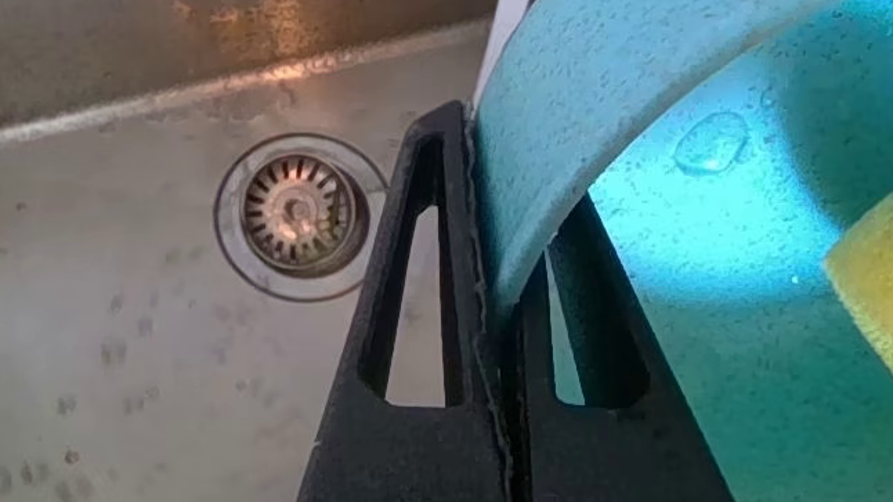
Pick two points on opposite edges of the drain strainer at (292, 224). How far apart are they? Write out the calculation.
Physical size ≈ 11.0 cm
Endpoints: (272, 293), (318, 135)
Size in pixels = √((318 - 272)² + (293 - 135)²) = 165 px
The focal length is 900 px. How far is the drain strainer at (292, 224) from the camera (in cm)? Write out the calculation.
Distance = focal length × physical size / size in pixels = 900 × 11.0 / 165 = 60.0 cm
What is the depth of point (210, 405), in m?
0.53
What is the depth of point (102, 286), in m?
0.54
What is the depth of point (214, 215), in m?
0.57
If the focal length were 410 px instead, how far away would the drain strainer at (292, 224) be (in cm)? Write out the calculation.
Distance = focal length × physical size / size in pixels = 410 × 11.0 / 165 = 27.3 cm
